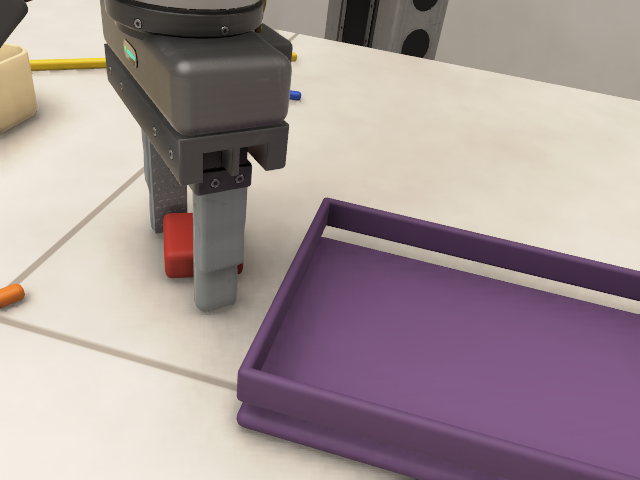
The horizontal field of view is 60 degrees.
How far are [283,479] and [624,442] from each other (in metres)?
0.147

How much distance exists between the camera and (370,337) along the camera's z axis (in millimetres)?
272

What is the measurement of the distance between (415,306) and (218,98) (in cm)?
15.4

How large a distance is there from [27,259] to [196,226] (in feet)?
0.373

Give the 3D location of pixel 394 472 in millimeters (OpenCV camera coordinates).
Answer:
(30, 93, 224)

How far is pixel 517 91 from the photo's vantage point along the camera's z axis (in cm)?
62.4

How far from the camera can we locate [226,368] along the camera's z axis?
25.6cm

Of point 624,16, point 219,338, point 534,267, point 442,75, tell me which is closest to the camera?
point 219,338

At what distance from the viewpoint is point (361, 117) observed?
0.511 m

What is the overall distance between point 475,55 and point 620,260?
193.7 cm

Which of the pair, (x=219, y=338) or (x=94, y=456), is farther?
(x=219, y=338)

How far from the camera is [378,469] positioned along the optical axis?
224mm

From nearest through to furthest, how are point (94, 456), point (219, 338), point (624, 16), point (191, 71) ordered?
point (191, 71) → point (94, 456) → point (219, 338) → point (624, 16)

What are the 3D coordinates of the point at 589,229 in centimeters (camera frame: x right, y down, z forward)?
(19.2, -0.7, 39.7)

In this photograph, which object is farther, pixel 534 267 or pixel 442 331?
pixel 534 267

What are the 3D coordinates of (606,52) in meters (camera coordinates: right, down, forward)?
(1.031, -0.675, 2.011)

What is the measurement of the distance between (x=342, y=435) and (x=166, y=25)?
0.567ft

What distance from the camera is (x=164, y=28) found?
0.682 feet

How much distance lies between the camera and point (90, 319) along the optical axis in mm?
271

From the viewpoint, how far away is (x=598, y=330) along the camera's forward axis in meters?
0.297

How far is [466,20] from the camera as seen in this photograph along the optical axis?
2.067m

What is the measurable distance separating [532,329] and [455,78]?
0.416m

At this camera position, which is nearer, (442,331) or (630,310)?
(442,331)
